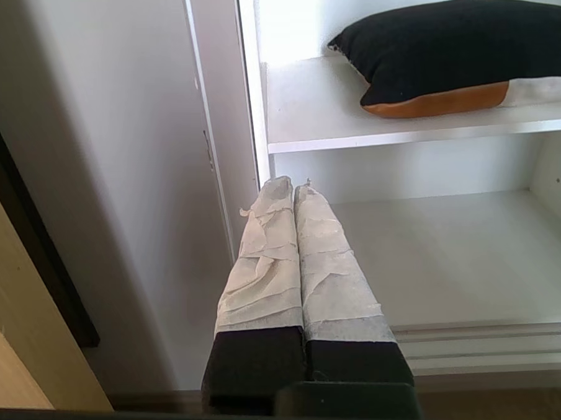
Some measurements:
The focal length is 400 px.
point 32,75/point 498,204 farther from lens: Point 498,204
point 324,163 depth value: 106.8 centimeters
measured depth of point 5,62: 34.8 centimeters
